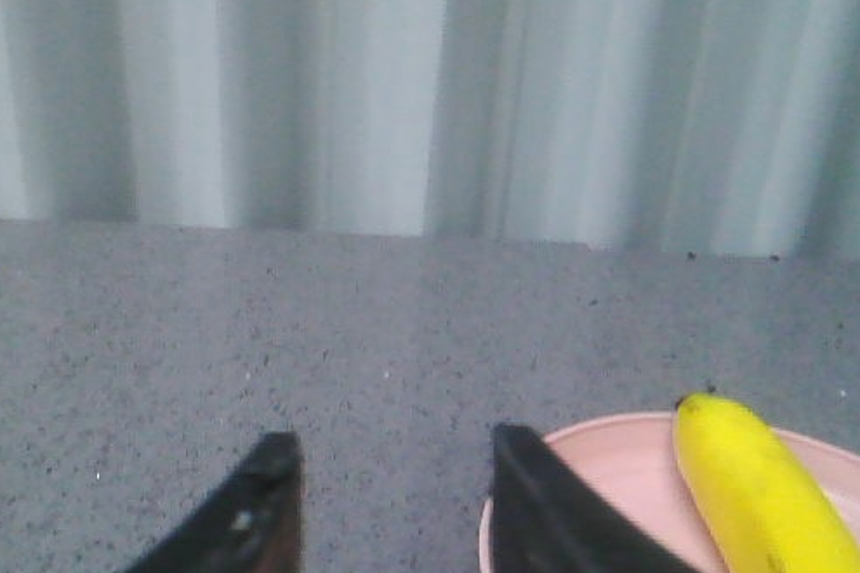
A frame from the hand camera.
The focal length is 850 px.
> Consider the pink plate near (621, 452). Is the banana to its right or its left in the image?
Right.
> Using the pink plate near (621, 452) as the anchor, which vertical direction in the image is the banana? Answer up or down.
Down.
